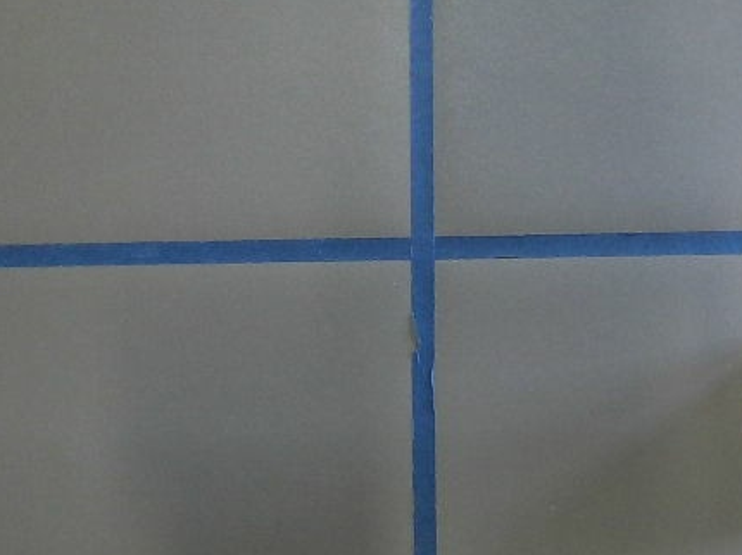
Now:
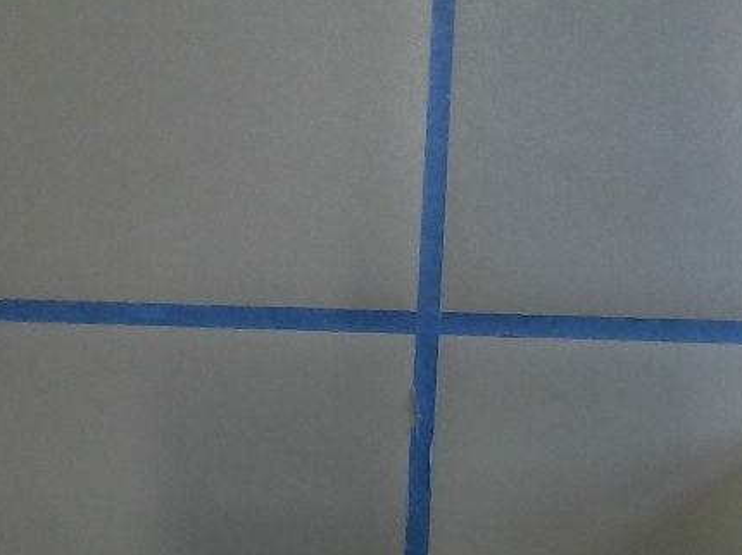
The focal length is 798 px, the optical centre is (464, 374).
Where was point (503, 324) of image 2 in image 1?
[496, 246]
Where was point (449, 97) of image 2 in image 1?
[431, 20]
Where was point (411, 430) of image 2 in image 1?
[411, 355]
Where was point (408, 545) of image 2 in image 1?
[414, 468]
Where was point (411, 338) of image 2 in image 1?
[407, 264]
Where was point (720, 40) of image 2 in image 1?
out of view
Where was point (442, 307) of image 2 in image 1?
[436, 232]
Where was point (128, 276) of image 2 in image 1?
[120, 217]
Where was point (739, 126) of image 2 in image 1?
[723, 36]
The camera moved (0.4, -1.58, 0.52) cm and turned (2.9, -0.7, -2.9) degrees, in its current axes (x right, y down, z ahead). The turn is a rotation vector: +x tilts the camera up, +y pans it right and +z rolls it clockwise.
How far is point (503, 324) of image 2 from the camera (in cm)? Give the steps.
In image 1: (496, 246)
Lens distortion: small
Without the rotation = (496, 246) rotated by (-2.9, 0.7, 2.9) degrees = (511, 289)
Disparity in y = 289 - 324 = -35 px
Pixels from centre = 289 - 374 = -85 px
Depth = (focal length * move down - pixels from centre * move ahead) / disparity = (798 * (-1.58) - (-85) * 0.52) / (-35) = (-1260.84 - (-44.2)) / (-35) = -1216.64 / (-35) = 34.8 cm
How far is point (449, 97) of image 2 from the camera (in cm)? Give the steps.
In image 1: (431, 20)
Lens distortion: small
Without the rotation = (431, 20) rotated by (-2.9, 0.7, 2.9) degrees = (458, 66)
Disparity in y = 66 - 97 = -31 px
Pixels from centre = 66 - 374 = -308 px
Depth = (focal length * move down - pixels from centre * move ahead) / disparity = (798 * (-1.58) - (-308) * 0.52) / (-31) = (-1260.84 - (-160.16)) / (-31) = -1100.68 / (-31) = 35.5 cm
